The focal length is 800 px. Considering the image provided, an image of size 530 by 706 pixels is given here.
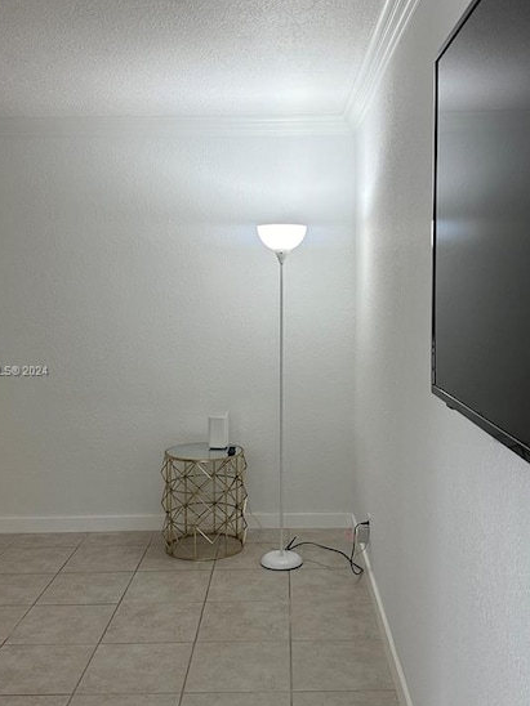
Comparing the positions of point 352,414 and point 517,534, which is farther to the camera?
point 352,414

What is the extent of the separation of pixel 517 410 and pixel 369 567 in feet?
9.29

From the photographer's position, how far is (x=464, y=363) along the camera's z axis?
154cm

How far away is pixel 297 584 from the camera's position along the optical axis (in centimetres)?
387

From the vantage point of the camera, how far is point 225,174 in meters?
4.63

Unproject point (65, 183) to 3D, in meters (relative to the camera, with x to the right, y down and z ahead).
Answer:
(-1.14, -0.97, 4.66)

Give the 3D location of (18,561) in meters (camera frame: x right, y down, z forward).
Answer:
(-1.31, 1.11, 4.30)

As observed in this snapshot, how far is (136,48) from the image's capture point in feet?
10.9

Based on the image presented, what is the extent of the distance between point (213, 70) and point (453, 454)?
2.37m

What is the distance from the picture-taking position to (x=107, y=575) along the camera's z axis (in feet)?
13.3

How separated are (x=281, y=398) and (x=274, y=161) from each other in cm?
136

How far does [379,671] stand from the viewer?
297 cm

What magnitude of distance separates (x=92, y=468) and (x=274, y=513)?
43.6 inches

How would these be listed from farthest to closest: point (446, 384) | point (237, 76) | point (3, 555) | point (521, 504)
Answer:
1. point (3, 555)
2. point (237, 76)
3. point (446, 384)
4. point (521, 504)

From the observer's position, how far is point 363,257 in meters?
4.19

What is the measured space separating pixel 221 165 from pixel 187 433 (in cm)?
157

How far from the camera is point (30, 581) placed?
157 inches

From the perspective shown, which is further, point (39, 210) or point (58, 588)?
point (39, 210)

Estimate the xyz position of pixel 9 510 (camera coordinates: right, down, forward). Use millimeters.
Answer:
(-1511, 938, 4785)

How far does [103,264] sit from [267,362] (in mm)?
1102

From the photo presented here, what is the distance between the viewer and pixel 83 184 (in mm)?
4653

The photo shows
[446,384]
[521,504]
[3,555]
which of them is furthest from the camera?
[3,555]

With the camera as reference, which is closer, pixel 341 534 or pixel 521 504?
pixel 521 504
